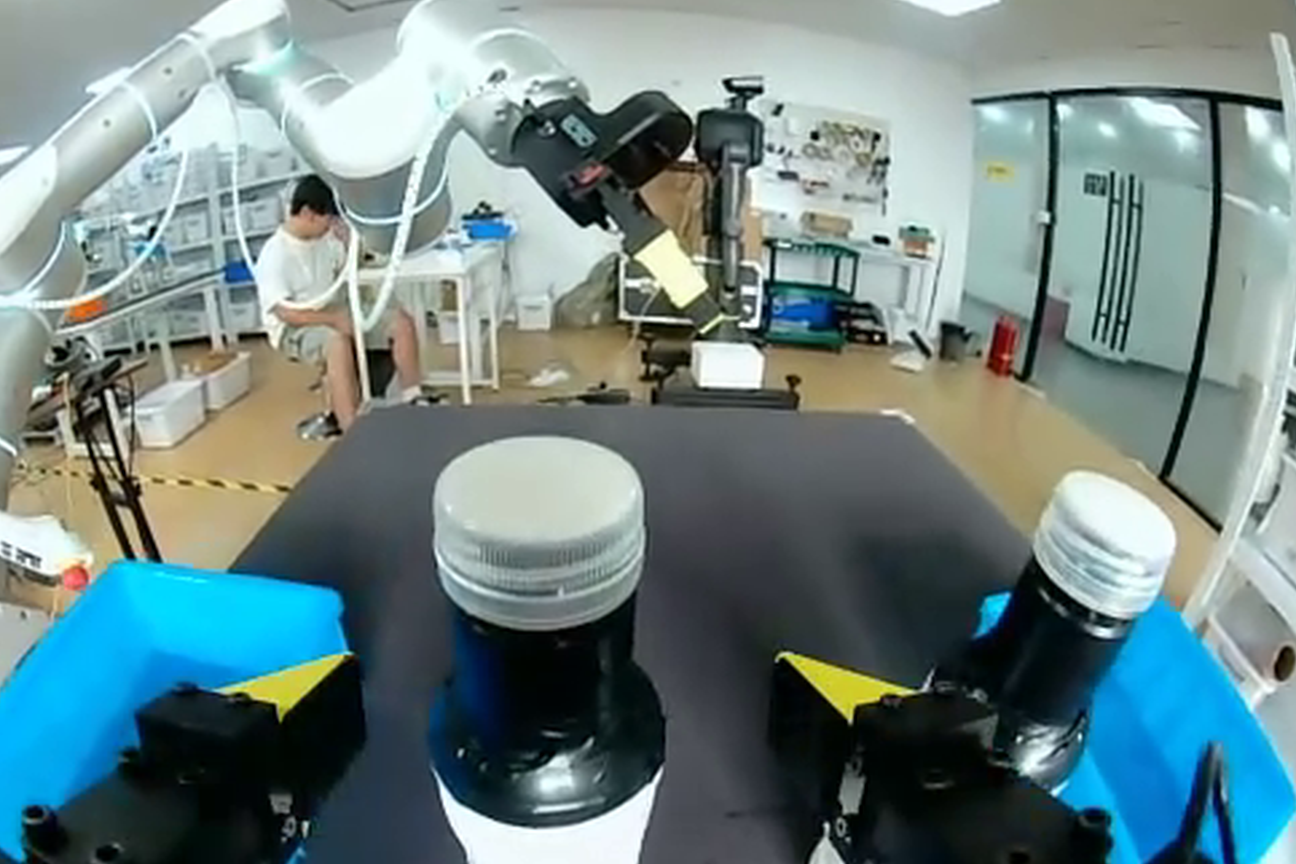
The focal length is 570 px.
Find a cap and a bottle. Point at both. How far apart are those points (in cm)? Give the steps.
Cap: at (535, 516), depth ≈ 9.2 cm
Bottle: at (548, 717), depth ≈ 10.5 cm
Difference in the image plane ≈ 4.2 cm
Depth difference = 10.5 - 9.2 = 1.3 cm
Total distance = √(difference in the image plane² + depth difference²) = √(4.2² + 1.3²) = 4.4 cm
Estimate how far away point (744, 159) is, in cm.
208.4
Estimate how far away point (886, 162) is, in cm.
356.5
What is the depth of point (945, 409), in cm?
271.8
